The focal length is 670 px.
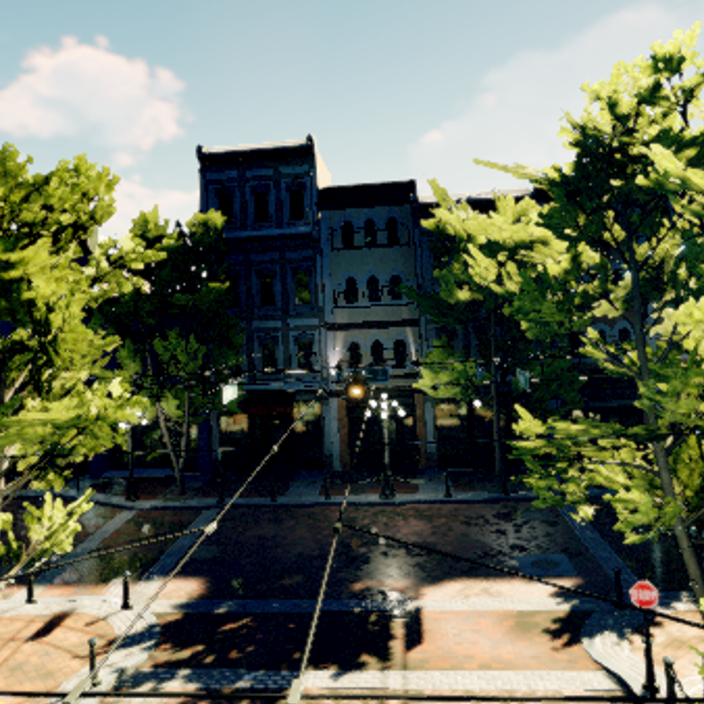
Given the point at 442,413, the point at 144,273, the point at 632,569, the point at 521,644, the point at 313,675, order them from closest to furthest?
the point at 313,675 → the point at 521,644 → the point at 632,569 → the point at 144,273 → the point at 442,413

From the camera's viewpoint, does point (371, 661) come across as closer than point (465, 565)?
Yes

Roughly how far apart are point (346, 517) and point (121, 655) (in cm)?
984

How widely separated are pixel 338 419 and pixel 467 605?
1321 centimetres

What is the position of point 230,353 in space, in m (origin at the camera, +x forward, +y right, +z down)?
(25.65, -4.73, -0.07)

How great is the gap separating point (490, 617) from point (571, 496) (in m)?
5.17

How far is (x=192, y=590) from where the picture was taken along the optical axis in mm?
18287

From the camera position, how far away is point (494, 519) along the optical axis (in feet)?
74.8

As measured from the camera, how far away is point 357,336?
2926 centimetres

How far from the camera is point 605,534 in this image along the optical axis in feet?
69.2

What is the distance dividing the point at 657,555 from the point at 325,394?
13899mm

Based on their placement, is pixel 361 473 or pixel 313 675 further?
pixel 361 473

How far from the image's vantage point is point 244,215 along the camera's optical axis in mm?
28915

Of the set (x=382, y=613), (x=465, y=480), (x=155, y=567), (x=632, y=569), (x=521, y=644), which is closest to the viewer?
(x=521, y=644)

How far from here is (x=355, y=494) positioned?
25.8 metres

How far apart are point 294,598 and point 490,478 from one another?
9.82m

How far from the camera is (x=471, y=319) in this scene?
93.6ft

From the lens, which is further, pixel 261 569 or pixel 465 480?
pixel 465 480

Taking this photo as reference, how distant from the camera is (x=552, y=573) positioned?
60.5 feet

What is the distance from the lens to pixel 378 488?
87.0 feet

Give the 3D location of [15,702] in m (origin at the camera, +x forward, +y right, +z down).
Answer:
(13.31, -6.38, 6.51)

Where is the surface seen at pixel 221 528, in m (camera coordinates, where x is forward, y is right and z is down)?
(23.11, -4.41, 5.72)

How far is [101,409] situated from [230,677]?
6.58 metres
